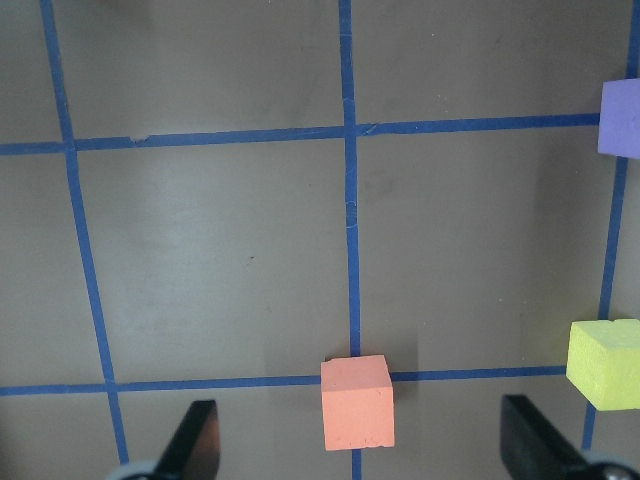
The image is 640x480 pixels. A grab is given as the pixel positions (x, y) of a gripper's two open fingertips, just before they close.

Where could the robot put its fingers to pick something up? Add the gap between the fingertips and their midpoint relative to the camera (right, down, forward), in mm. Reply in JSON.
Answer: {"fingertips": [[312, 401], [400, 396]], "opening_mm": 81, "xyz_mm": [32, 145, 429]}

